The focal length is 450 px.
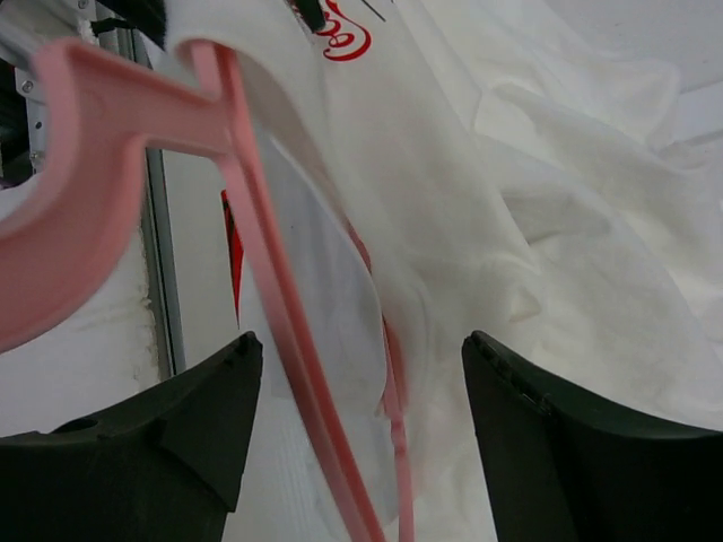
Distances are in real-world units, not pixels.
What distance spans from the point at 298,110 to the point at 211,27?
0.04 metres

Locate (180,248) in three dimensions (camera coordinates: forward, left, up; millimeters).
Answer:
(335, 141, 19)

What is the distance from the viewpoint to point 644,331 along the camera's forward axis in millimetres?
222

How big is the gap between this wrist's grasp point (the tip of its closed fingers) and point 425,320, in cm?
9.0

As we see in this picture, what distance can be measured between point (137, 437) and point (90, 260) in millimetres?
35

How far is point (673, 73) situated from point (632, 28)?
0.04 m

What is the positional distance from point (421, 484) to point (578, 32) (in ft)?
1.06

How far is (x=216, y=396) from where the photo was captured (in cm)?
10.3

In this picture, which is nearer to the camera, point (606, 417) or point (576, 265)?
point (606, 417)

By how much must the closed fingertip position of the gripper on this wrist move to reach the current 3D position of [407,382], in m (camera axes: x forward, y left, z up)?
(0.097, -0.024, -0.037)

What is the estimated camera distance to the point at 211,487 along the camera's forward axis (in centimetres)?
9.9

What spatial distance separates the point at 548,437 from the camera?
0.264ft

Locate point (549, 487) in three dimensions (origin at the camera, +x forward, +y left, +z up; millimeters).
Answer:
(80, -33, -39)

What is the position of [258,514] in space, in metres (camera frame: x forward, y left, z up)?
(0.298, 0.074, -0.163)

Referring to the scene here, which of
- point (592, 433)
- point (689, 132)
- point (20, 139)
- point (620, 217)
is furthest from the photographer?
point (20, 139)

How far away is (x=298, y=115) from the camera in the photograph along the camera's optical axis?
146 mm

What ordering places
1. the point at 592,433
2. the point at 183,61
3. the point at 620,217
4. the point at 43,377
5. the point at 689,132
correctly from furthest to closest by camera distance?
1. the point at 43,377
2. the point at 689,132
3. the point at 620,217
4. the point at 183,61
5. the point at 592,433

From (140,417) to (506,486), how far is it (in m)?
0.08

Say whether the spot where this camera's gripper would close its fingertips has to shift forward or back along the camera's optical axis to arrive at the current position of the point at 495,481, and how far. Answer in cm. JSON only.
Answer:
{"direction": "back", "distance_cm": 3.4}

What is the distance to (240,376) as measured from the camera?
0.12 m

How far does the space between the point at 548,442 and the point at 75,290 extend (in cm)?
9.1

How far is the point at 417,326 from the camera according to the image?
0.23 metres

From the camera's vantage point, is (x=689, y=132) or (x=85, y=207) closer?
(x=85, y=207)

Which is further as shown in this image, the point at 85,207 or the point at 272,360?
the point at 272,360

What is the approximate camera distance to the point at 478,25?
31.2 centimetres

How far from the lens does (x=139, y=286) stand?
13.09 inches

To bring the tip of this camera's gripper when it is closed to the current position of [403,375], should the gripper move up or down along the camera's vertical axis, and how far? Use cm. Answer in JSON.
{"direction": "down", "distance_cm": 3.3}
